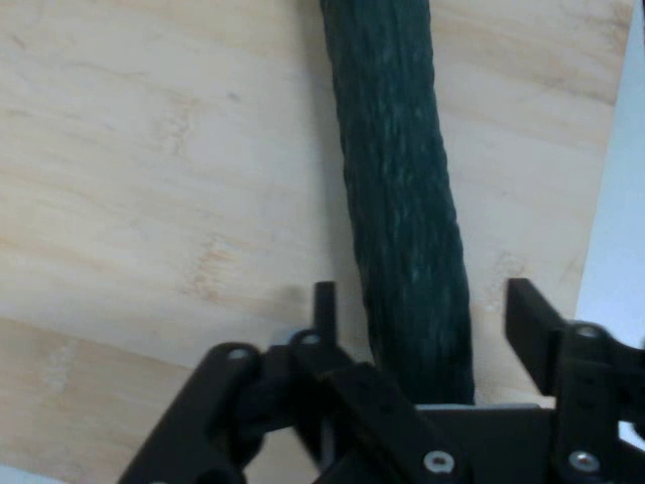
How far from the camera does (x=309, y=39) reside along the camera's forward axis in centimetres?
23.9

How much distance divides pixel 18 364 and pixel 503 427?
0.162m

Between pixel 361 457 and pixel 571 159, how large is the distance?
168 millimetres

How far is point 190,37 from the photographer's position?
0.781 ft

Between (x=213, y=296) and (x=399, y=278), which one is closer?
(x=399, y=278)

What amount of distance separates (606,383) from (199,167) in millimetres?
158

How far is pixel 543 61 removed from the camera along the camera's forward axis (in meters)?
0.240

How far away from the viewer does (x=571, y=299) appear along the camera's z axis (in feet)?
0.726

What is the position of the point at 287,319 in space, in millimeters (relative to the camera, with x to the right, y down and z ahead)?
(-12, 27, 213)

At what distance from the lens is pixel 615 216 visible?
241mm

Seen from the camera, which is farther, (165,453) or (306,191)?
(306,191)

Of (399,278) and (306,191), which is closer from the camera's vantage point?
(399,278)

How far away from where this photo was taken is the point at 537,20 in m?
0.244

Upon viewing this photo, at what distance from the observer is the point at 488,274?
0.220 m

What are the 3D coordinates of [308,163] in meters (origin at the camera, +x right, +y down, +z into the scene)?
(-0.005, -0.029, 0.228)

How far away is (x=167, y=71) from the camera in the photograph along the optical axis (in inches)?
9.21

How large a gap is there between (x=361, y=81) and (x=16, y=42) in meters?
0.134

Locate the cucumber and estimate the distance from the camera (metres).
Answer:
(398, 182), 0.188 metres

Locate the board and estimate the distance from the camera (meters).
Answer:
[151, 151], 0.226 meters
